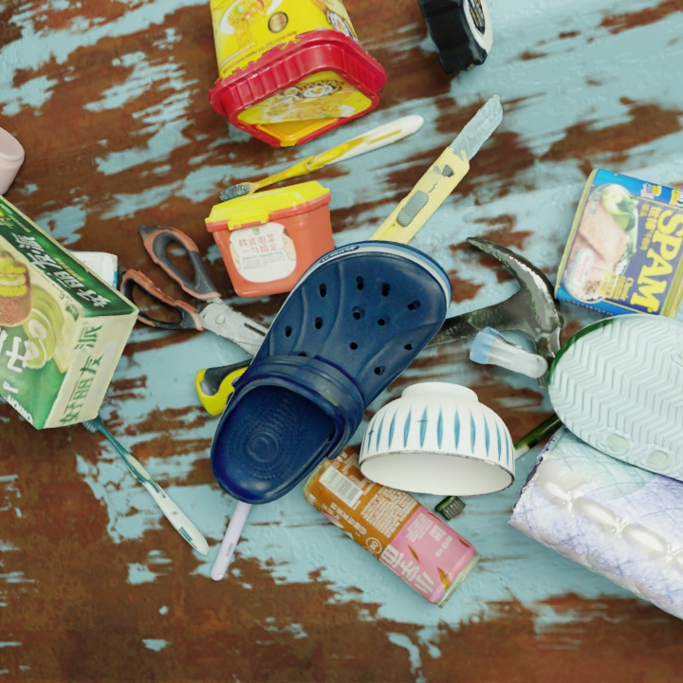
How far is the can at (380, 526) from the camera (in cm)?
71.0
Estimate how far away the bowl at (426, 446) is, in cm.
66.0
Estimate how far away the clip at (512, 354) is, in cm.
64.3
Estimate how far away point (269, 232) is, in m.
0.664
